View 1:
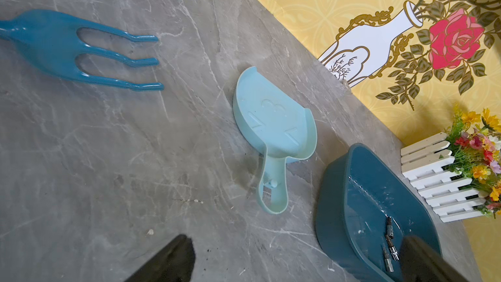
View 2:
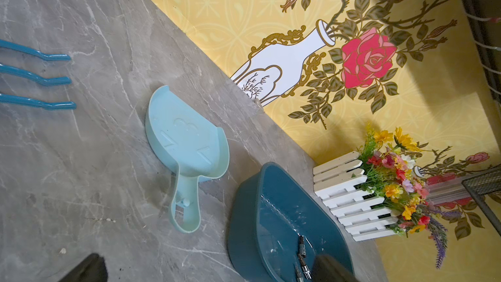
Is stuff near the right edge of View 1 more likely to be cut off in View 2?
No.
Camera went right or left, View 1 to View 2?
Right.
